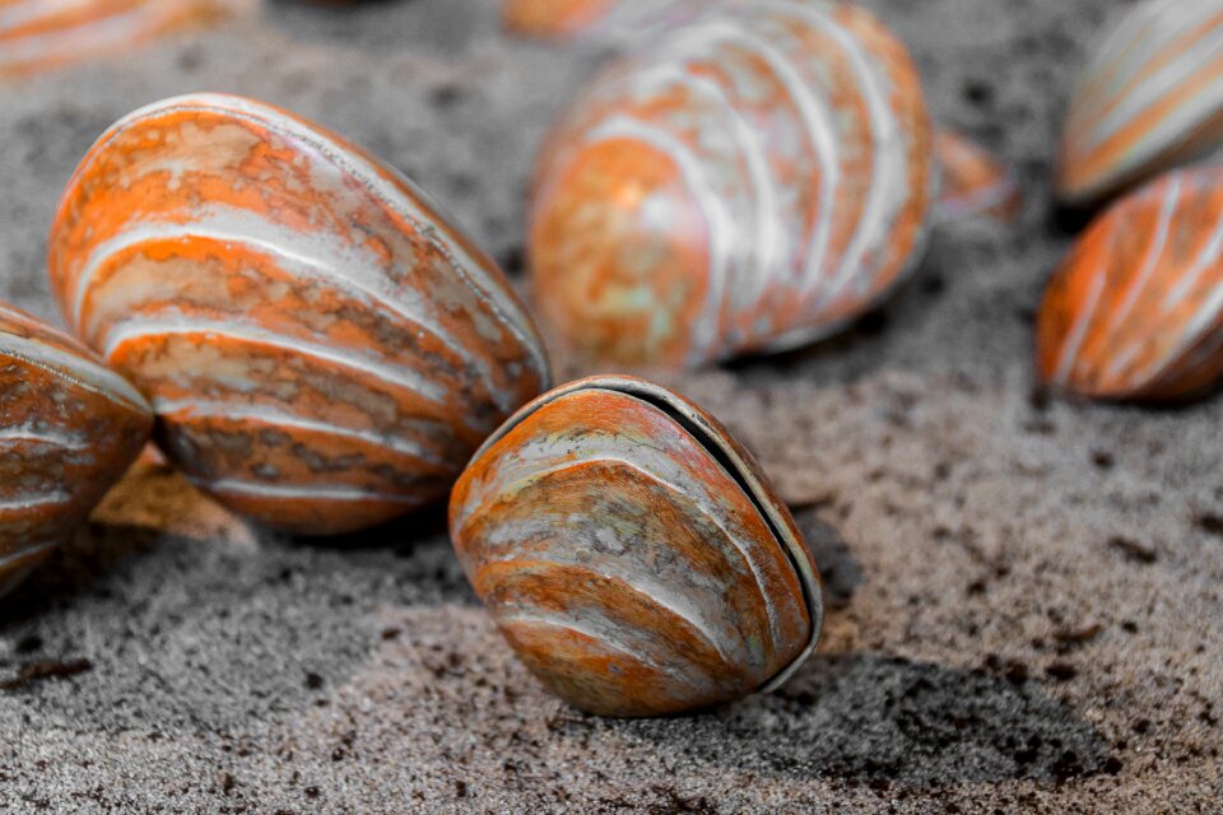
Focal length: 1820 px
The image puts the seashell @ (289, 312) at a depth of 202 mm.
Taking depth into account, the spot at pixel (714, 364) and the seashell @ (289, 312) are 81 mm apart.
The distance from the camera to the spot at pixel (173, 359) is 206 mm.
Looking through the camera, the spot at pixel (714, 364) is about 265 mm away.
